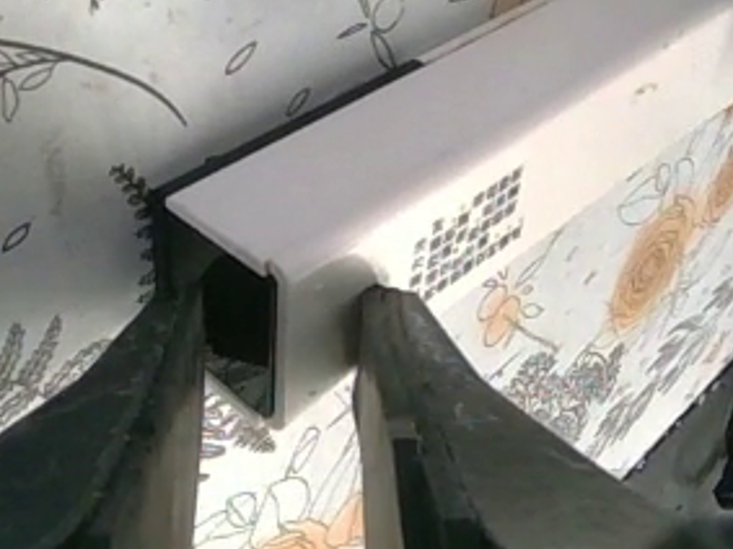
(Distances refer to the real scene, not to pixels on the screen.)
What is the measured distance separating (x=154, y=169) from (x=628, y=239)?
173mm

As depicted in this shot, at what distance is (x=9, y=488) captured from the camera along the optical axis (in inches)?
3.16

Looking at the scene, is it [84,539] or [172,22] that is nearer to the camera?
[84,539]

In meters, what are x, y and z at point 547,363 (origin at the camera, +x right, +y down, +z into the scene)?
(0.045, 0.022, 0.286)

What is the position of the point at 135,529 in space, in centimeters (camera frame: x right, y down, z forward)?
(-1.7, 1.8, 8.1)

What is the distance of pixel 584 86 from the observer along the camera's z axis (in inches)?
6.67

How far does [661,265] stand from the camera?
31.5 centimetres

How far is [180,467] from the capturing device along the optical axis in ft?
0.36

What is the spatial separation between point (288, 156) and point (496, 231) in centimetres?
3.6

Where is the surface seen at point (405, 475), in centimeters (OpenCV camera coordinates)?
(0.3, 1.6, 9.4)

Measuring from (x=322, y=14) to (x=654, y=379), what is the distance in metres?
0.24

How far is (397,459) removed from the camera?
9.9 cm

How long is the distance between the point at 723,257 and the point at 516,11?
199 mm

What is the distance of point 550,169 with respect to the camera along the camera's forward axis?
169mm

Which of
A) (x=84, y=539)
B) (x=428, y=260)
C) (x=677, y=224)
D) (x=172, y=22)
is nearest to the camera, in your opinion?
(x=84, y=539)

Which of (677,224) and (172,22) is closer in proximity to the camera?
(172,22)

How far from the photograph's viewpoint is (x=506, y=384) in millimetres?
271

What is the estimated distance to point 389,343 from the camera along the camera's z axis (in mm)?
120

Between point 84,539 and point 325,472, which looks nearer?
point 84,539

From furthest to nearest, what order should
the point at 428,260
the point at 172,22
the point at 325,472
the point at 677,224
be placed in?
the point at 677,224
the point at 325,472
the point at 428,260
the point at 172,22

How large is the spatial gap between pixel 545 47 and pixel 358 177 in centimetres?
4.7

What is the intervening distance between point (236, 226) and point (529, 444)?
0.05 metres

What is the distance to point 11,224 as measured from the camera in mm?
128
